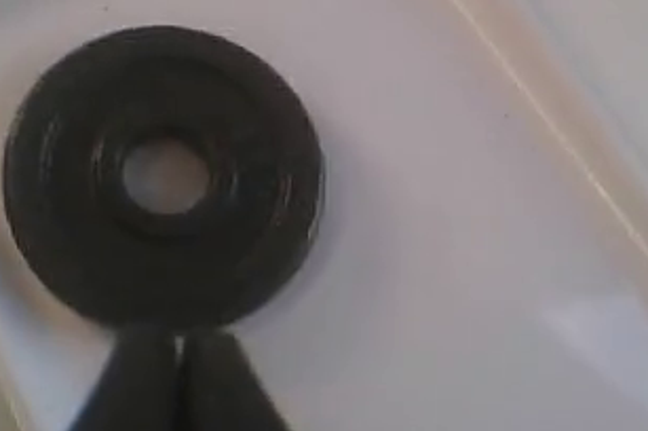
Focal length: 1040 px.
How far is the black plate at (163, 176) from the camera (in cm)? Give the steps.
Actual size: about 8.7 cm
Edge pixels: (5, 178), (321, 178)
Size in pixels = 321 - 5 = 316 px
Distance from the camera = focal length * actual size / size in pixels = 1040 * 8.7 / 316 = 28.6 cm
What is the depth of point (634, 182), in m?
0.30
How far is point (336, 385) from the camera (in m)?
0.28
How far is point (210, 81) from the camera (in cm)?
29.5
